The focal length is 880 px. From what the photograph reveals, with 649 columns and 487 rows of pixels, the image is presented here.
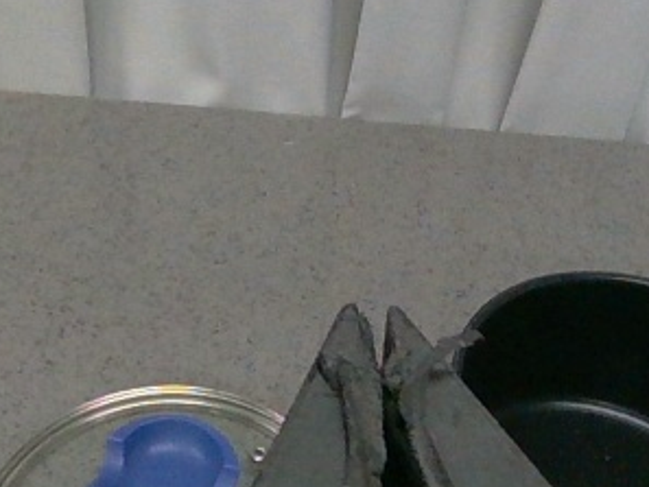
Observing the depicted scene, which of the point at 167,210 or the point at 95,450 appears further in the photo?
the point at 167,210

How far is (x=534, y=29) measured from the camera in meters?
0.629

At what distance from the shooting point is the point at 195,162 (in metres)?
0.617

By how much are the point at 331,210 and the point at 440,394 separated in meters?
0.506

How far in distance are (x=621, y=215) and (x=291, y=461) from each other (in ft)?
1.923

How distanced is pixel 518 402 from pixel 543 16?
0.301m

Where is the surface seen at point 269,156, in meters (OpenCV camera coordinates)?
(-0.040, -0.064, 0.631)

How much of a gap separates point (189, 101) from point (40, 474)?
35.6 centimetres

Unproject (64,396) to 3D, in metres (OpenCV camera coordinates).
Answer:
(-0.132, 0.077, 0.442)

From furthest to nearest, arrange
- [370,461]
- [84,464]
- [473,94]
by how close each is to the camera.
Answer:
[473,94], [84,464], [370,461]

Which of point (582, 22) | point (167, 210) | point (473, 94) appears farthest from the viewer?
point (473, 94)

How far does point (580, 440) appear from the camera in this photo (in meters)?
0.444

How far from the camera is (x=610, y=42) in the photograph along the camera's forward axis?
2.089 ft

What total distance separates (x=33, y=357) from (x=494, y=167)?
358mm

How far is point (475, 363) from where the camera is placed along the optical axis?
1.293 ft

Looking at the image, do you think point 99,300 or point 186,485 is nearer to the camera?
point 186,485

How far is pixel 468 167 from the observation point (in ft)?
2.124

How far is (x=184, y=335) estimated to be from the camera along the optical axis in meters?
0.483

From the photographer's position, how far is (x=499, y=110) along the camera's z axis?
0.687 meters

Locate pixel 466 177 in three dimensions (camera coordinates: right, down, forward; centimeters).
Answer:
(10.2, -4.8, 63.7)

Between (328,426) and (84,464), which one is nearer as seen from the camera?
(328,426)

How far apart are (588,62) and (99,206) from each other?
370 millimetres

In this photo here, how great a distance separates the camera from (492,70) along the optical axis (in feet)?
2.190
